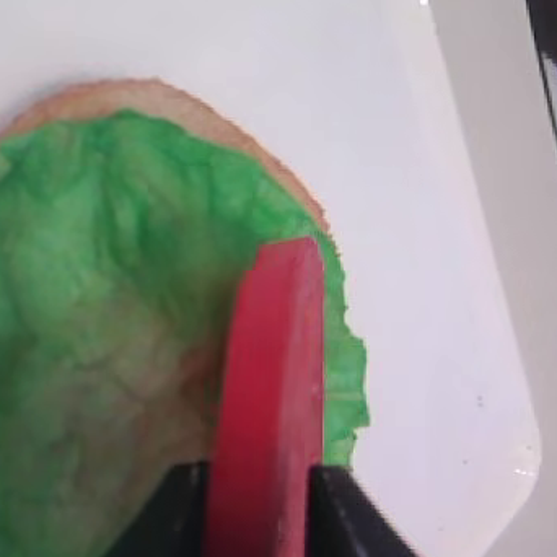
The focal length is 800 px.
(1) For alignment with the lettuce leaf @ (41,445), would you move the gripper left or right?
Solution: left
(2) With 0.81 cm more along my pointing direction, would I still be short of the lettuce leaf @ (41,445)? (Y/N)
Solution: Y
(3) For a straight-on approach to the tomato slice @ (266,479), what lateral and vertical repositioning does the gripper need first, in centimeters? Count right and up as positive.
Solution: +0.0, +1.6
